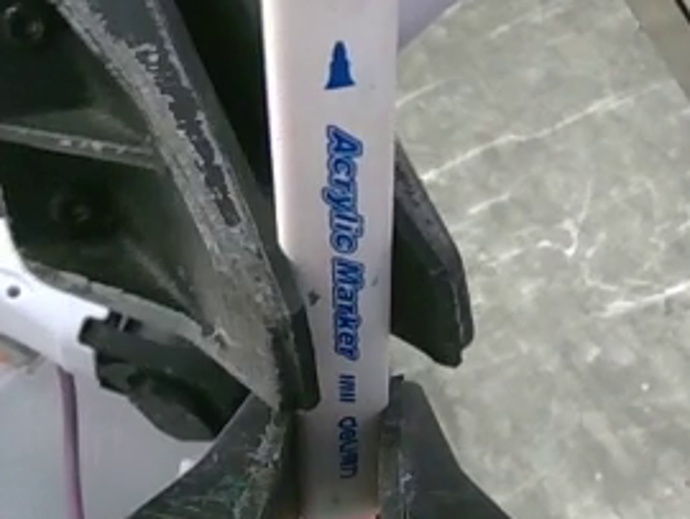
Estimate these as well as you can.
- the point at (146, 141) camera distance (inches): 5
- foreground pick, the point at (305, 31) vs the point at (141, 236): point at (305, 31)
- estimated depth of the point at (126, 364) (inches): 17
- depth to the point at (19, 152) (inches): 6
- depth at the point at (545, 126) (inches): 22
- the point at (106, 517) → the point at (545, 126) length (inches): 15
